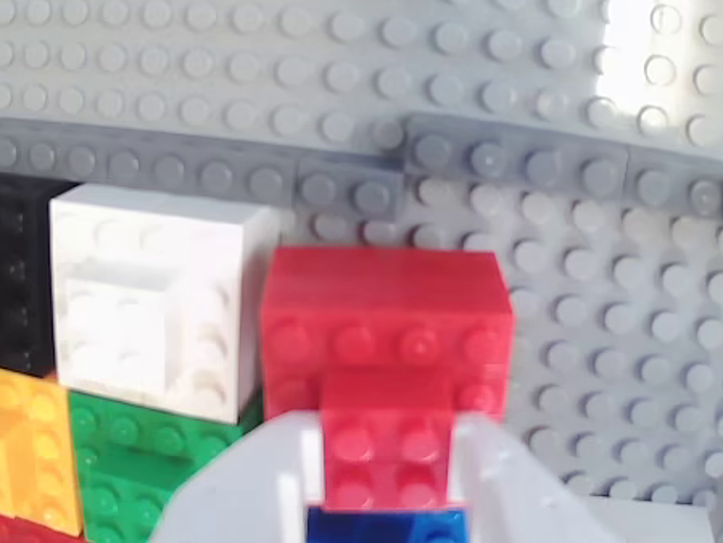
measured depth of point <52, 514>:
14.9 centimetres
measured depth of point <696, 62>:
12.3 centimetres
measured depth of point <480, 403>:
11.8 centimetres
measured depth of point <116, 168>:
13.8 centimetres
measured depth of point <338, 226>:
14.3 centimetres
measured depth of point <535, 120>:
13.2 centimetres
